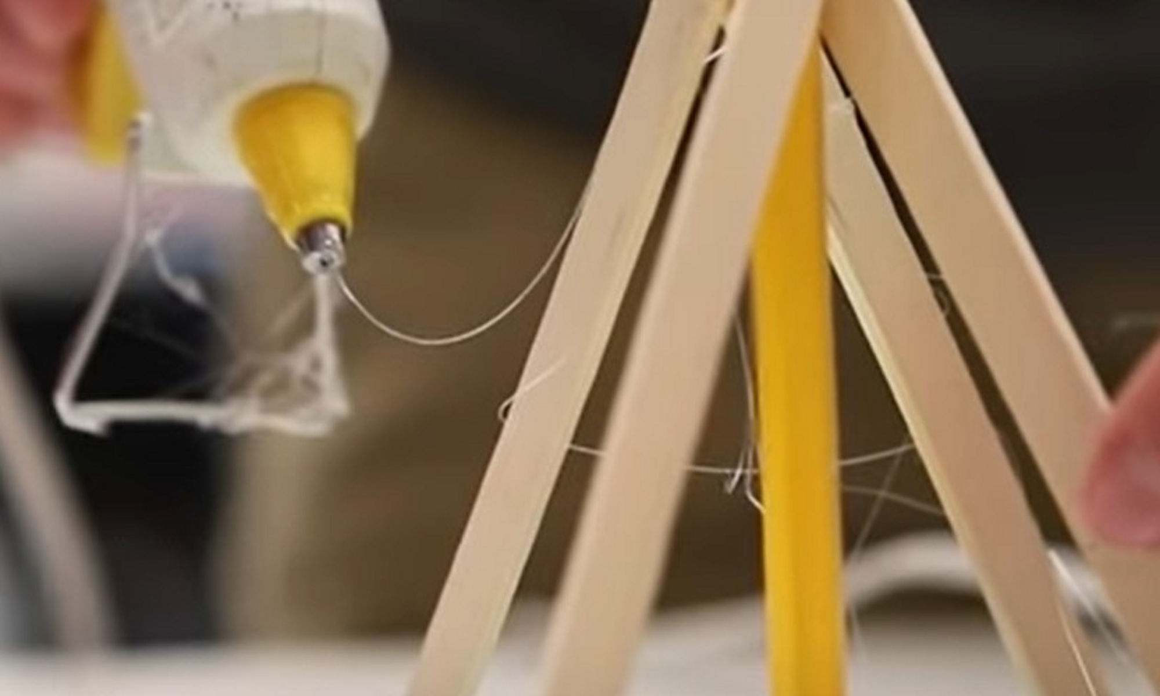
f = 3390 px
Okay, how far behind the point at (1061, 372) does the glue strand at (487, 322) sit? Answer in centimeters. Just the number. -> 7
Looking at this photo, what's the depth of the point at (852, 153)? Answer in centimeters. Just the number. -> 31
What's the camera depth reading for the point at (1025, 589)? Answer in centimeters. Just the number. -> 30
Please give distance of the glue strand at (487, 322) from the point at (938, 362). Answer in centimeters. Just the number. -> 7
